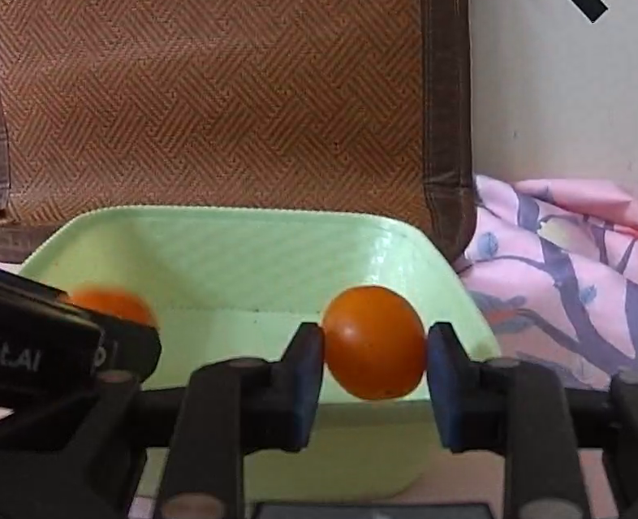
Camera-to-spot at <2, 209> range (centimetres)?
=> 43.3 cm
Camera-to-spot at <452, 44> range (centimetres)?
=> 39.3 cm
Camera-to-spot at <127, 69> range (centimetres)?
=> 40.3 cm
